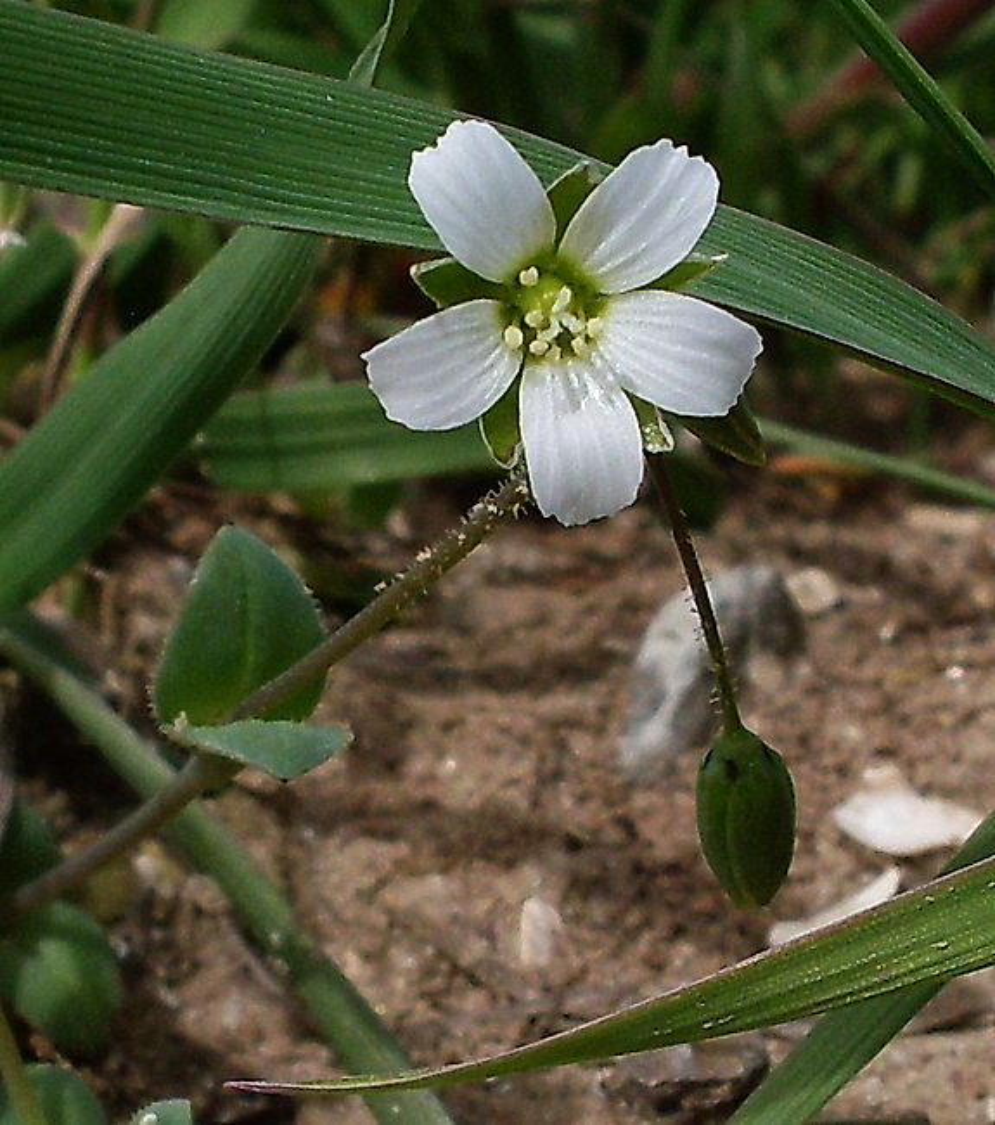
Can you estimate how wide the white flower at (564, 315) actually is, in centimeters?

Approximately 1.2 centimeters

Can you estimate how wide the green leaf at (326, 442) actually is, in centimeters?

Approximately 0.4 centimeters

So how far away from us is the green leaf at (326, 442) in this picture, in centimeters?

Approximately 9.6 centimeters

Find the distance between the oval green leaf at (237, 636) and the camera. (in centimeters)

Approximately 7.8 centimeters

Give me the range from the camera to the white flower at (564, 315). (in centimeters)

Approximately 6.9 centimeters

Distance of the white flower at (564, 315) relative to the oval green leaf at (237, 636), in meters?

Approximately 0.017 meters

